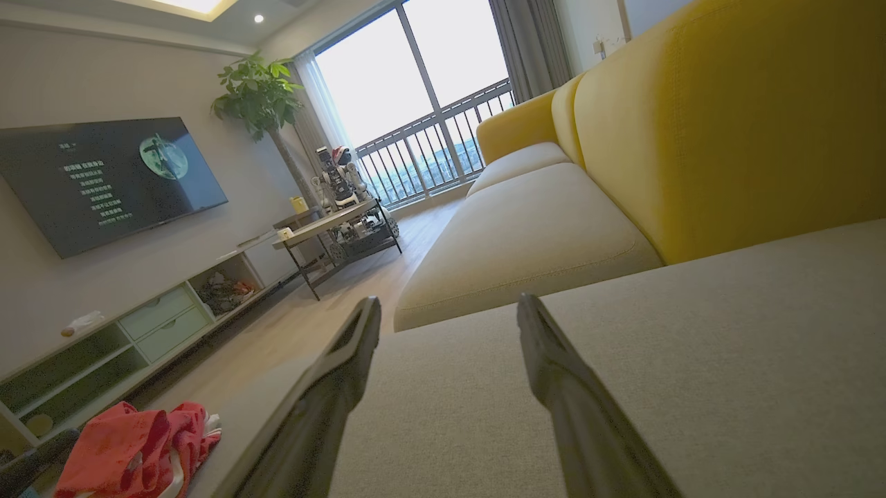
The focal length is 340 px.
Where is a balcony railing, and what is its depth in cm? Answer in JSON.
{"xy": [437, 152], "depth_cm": 350.2}
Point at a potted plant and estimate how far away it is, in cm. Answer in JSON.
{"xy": [259, 90], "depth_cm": 276.3}
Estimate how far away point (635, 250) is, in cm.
59.6
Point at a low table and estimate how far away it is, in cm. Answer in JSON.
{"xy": [332, 220], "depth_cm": 205.4}
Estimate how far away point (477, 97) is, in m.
3.191
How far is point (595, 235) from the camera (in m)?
0.656
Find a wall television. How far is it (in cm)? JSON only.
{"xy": [103, 180], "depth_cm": 186.4}
